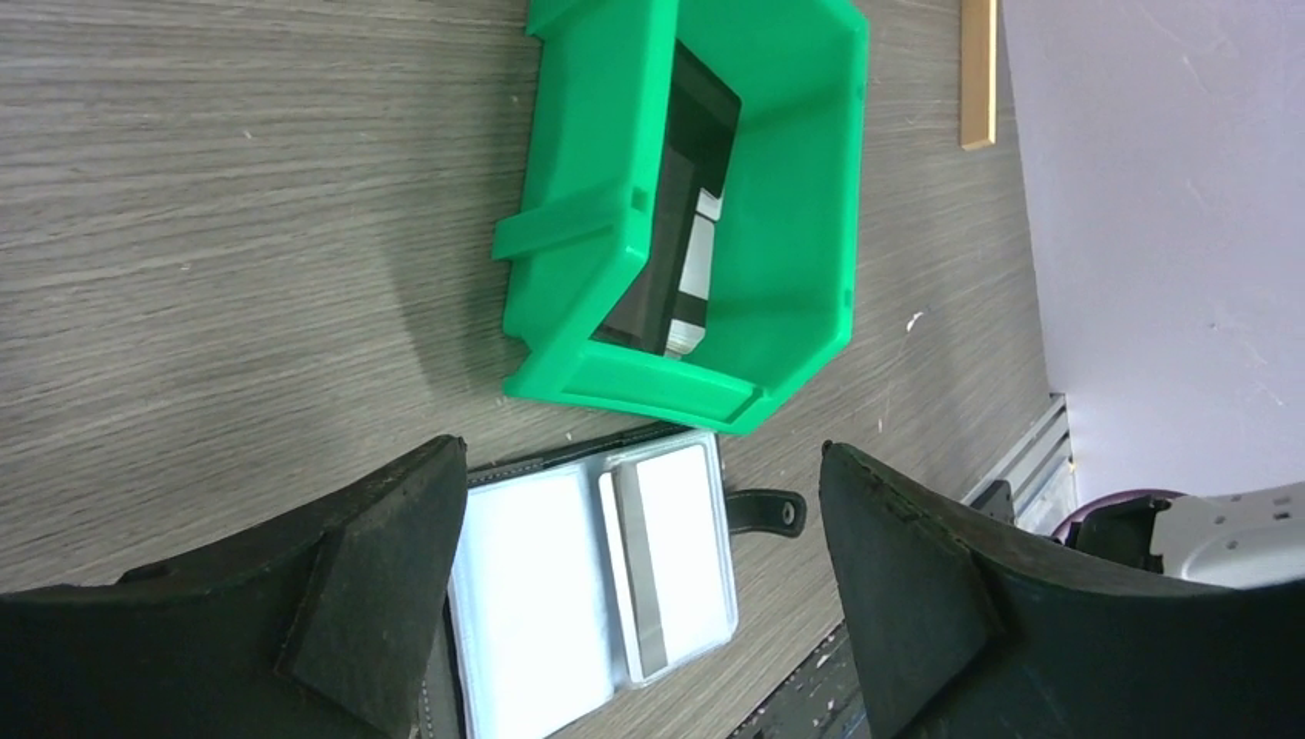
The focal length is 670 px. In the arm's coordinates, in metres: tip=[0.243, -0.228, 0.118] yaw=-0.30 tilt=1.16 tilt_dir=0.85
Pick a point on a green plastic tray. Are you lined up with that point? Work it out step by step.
Green plastic tray: at (785, 46)
Going straight down, the gripper lands at: (429, 452)
Error right in the image: about 0.117 m
Error up in the image: about 0.169 m
Image right, in the arm's axes = (cos(yaw), sin(yaw)) = (cos(-0.30), sin(-0.30)) = (0.955, -0.296)
Image up, in the arm's axes = (-sin(yaw), cos(yaw)) = (0.296, 0.955)
Move = error right * image right + error up * image up = 0.117 * (0.955, -0.296) + 0.169 * (0.296, 0.955) = (0.162, 0.127) m
Target = tip + move = (0.243, -0.228) + (0.162, 0.127) = (0.405, -0.101) m
Distance to move = sqrt(0.162^2 + 0.127^2) = 0.206 m
Lined up (within 0.02 m)? 0.206 >= 0.02, so no
